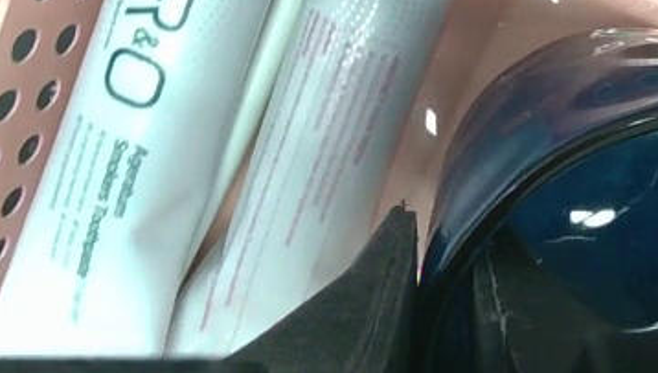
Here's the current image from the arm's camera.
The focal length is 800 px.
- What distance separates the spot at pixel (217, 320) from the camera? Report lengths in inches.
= 8.4
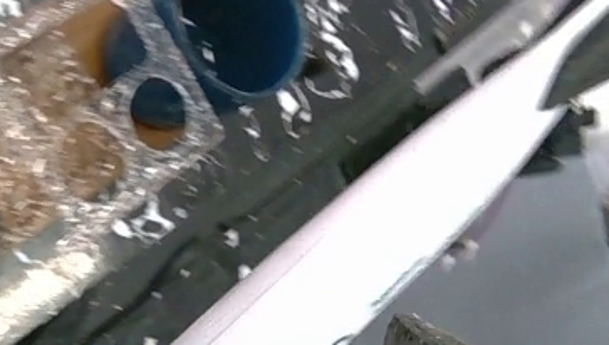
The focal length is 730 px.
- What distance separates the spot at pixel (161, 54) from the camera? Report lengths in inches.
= 13.8
